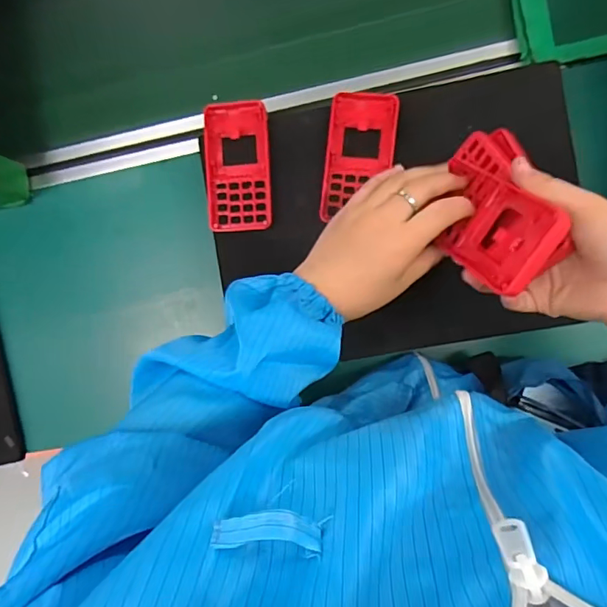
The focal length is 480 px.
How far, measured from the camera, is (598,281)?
313mm

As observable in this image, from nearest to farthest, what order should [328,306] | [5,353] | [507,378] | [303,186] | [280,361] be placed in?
[280,361] → [328,306] → [507,378] → [303,186] → [5,353]

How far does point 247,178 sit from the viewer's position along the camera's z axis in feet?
1.583

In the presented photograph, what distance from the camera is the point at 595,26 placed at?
0.486 meters

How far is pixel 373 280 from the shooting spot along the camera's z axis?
1.144 feet

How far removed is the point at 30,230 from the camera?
622 mm

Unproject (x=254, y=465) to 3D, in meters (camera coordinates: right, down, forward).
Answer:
(-0.022, 0.072, 0.215)

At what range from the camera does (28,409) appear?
58.1cm

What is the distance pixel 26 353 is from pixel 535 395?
1.852 ft

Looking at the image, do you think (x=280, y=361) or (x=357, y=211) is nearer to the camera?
(x=280, y=361)

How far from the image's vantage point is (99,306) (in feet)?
2.353

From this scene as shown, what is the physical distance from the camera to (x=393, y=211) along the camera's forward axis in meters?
0.345

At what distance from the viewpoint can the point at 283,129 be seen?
1.570 ft

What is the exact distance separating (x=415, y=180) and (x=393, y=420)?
0.187 meters

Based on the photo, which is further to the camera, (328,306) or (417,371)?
(417,371)

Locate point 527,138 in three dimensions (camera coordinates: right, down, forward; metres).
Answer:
(0.215, -0.158, 0.465)

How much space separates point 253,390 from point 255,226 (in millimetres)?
213

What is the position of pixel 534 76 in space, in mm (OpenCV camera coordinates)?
(214, -211, 449)

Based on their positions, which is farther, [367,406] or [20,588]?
[367,406]

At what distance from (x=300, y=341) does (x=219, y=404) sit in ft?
0.220

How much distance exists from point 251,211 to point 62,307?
0.344 m

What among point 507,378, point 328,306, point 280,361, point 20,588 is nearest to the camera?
point 20,588

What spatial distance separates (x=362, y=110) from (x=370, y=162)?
0.048 m
